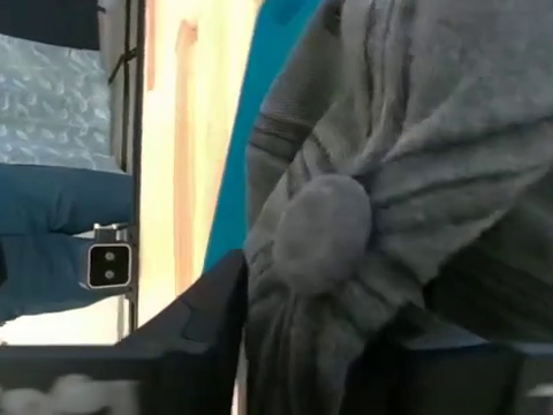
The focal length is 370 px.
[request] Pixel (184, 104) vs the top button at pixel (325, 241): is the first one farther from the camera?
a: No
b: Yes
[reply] b
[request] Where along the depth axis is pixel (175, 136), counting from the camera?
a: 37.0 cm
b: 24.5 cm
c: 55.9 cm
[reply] a
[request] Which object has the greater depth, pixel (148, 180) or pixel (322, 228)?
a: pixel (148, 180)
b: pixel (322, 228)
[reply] a
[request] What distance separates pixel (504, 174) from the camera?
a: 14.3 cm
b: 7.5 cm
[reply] b
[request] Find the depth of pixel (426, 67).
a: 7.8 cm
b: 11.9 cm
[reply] a
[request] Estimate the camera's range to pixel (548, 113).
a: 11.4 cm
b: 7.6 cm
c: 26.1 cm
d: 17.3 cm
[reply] b
